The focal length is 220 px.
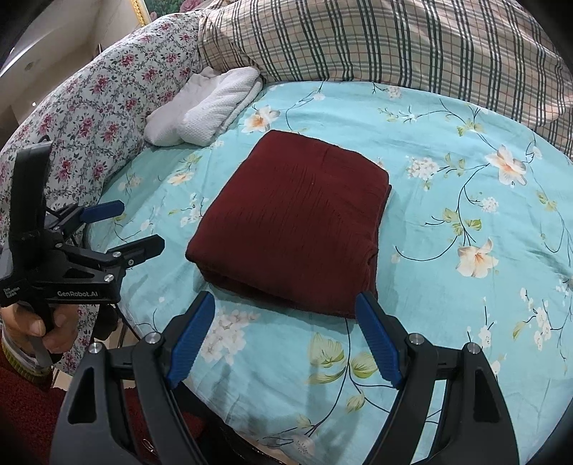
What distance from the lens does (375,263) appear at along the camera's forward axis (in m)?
0.213

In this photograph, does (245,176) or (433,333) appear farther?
(245,176)

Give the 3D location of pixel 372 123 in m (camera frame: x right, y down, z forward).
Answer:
(0.181, -0.230, 0.376)

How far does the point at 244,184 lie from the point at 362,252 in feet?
0.538

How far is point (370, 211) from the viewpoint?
248mm

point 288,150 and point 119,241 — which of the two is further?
point 119,241

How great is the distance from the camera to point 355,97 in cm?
42.7

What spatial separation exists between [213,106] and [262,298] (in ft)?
1.666

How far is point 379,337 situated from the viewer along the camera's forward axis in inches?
3.36

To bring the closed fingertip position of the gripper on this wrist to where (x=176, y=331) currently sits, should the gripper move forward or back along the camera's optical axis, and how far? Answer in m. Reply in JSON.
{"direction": "back", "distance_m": 0.049}

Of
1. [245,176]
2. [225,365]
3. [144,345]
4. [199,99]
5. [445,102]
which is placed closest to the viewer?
[144,345]

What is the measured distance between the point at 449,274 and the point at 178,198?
460 mm

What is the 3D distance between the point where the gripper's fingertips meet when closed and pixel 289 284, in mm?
76

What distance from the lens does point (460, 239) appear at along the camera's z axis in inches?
8.53

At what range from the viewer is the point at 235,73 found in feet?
1.712

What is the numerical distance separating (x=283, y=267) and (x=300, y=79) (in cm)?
56.4

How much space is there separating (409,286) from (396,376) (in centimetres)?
18.0

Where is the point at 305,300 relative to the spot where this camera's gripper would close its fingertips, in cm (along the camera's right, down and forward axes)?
(1.9, 2.2, 7.1)

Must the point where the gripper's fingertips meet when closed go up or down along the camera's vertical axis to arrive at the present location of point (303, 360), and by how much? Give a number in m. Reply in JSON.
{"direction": "down", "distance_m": 0.088}

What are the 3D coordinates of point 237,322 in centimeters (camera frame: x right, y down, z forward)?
(-5.2, 9.7, 23.5)

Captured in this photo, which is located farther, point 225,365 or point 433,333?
point 225,365

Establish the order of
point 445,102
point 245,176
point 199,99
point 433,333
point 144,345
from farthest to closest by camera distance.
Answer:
point 199,99 → point 445,102 → point 245,176 → point 433,333 → point 144,345

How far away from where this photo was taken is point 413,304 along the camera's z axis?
0.200 metres

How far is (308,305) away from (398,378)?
0.140 meters

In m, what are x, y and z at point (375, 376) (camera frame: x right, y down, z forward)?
(0.088, 0.133, 0.167)

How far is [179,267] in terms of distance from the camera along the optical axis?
0.291m

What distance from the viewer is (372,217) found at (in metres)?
0.243
